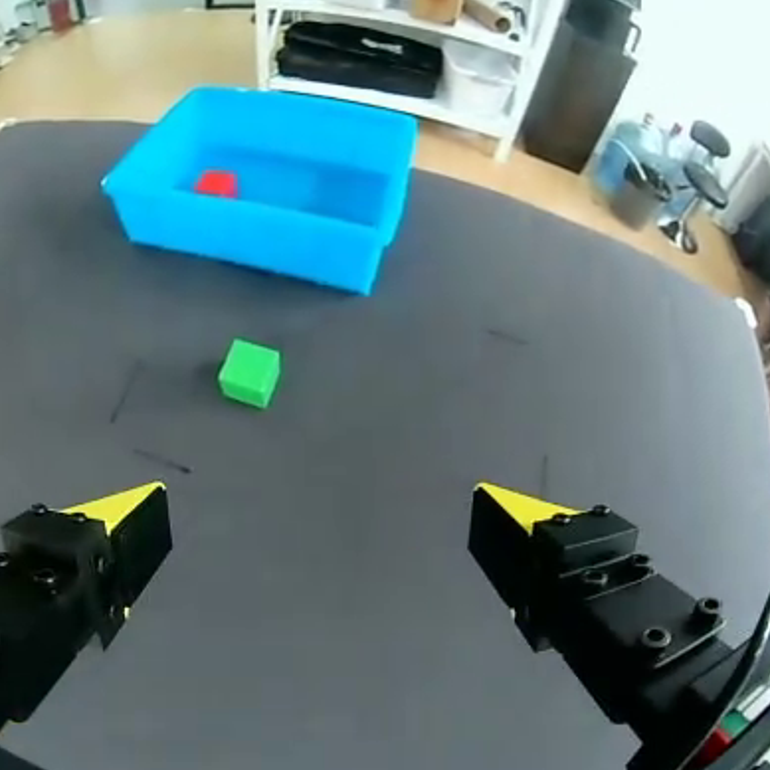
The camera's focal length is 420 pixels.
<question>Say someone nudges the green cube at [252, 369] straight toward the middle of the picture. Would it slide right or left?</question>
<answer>right</answer>
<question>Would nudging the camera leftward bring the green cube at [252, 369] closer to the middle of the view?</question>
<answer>yes</answer>
